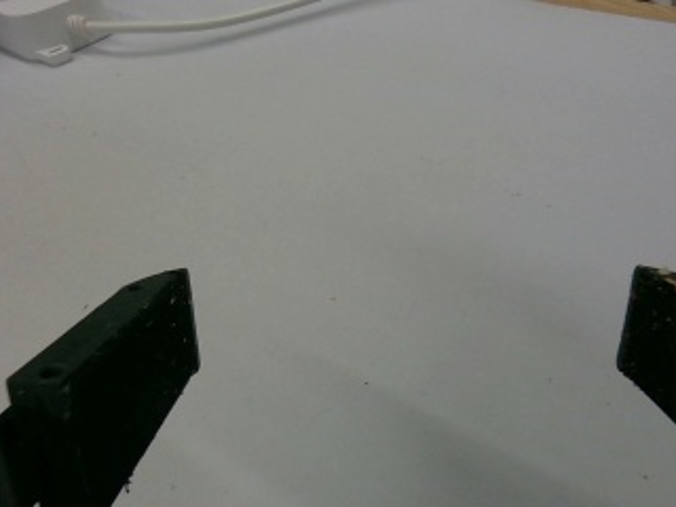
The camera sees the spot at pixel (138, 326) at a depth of 7.3 centimeters.
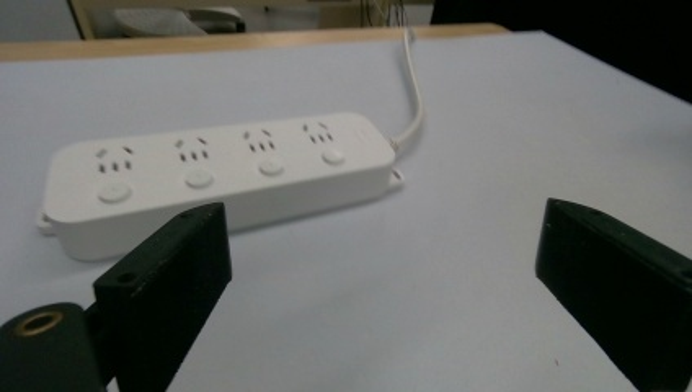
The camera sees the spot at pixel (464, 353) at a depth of 18.3 centimeters.
